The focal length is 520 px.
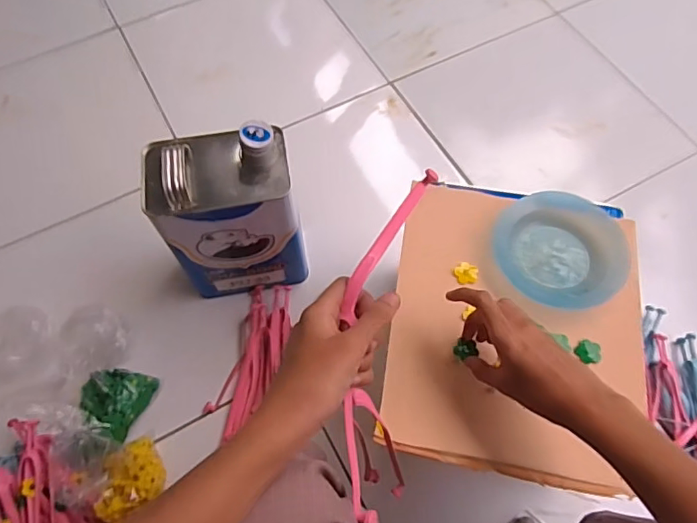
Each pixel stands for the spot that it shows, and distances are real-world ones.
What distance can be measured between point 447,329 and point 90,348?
504 mm

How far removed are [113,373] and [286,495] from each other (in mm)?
475

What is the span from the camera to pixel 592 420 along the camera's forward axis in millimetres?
366

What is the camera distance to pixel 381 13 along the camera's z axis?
106.1 centimetres

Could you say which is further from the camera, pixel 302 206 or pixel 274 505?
pixel 302 206

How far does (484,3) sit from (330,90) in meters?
0.369

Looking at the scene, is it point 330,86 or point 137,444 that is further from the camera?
point 330,86

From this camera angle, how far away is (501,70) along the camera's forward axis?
0.972 m

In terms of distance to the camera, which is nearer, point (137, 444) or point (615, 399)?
point (615, 399)

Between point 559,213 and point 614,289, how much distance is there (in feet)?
0.310

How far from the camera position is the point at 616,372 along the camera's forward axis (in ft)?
1.594

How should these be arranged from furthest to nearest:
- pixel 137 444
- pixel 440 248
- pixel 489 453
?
1. pixel 137 444
2. pixel 440 248
3. pixel 489 453

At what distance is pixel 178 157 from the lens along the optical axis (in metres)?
0.580

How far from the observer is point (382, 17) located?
1.050 meters

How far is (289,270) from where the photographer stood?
0.744 m

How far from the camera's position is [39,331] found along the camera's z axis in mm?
709

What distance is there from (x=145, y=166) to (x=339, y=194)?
0.368 m

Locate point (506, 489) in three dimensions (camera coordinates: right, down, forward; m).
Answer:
(0.198, 0.286, 0.653)

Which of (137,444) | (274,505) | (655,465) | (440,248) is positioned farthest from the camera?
(137,444)

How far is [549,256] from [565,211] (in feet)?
0.167

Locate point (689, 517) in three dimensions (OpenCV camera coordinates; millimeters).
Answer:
(202, 152, 308)

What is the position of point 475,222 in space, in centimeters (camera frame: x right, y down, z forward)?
(13.3, -4.1, 54.2)

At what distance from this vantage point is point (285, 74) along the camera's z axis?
0.946 metres
